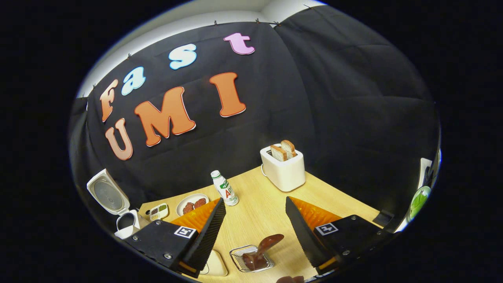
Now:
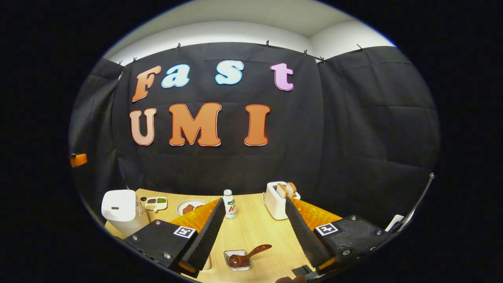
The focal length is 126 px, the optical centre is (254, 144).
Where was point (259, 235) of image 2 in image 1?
[272, 218]
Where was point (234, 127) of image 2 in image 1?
[204, 104]
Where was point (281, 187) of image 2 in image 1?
[276, 149]
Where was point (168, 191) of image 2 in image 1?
[167, 195]
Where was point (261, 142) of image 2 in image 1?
[238, 109]
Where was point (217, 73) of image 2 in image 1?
[171, 61]
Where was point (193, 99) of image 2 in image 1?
[154, 93]
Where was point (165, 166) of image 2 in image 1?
[154, 170]
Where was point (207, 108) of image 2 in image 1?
[170, 95]
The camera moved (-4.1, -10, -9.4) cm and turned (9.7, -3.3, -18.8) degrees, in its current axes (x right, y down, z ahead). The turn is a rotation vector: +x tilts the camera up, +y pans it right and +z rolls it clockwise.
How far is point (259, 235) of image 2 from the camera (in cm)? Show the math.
In image 1: (272, 218)
Lens distortion: too large to triangulate
Depth: about 41.0 cm
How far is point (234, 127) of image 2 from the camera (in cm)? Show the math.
In image 1: (204, 104)
Lens distortion: too large to triangulate
Depth: about 81.1 cm
